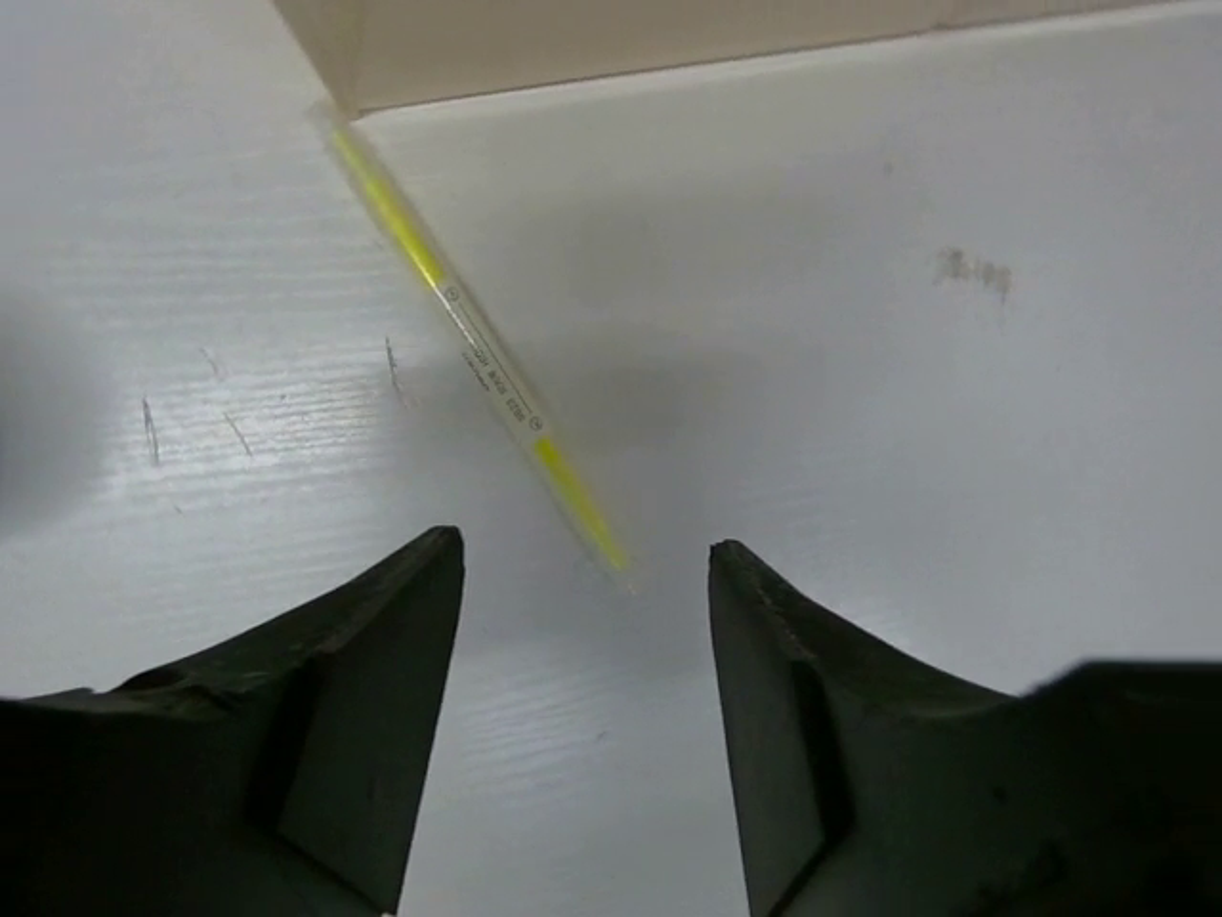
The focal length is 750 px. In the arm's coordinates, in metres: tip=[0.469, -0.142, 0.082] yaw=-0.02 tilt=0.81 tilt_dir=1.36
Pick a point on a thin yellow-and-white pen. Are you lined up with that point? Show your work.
Thin yellow-and-white pen: at (506, 390)
Where the gripper would land, going straight down: (546, 502)
Offset right in the picture ≈ -0.012 m
Offset up in the picture ≈ 0.032 m
Picture right, in the arm's axes = (cos(yaw), sin(yaw)) = (cos(-0.02), sin(-0.02)) = (1.000, -0.020)
Picture up, in the arm's axes = (-sin(yaw), cos(yaw)) = (0.020, 1.000)
Move = offset right · picture right + offset up · picture up = -0.012 · (1.000, -0.020) + 0.032 · (0.020, 1.000) = (-0.011, 0.032) m
Goal = tip + move = (0.469, -0.142) + (-0.011, 0.032) = (0.458, -0.110) m
Length of the move = √((-0.011)² + 0.032²) = 0.034 m
Lined up (within 0.02 m)? 0.034 ≥ 0.02, so no
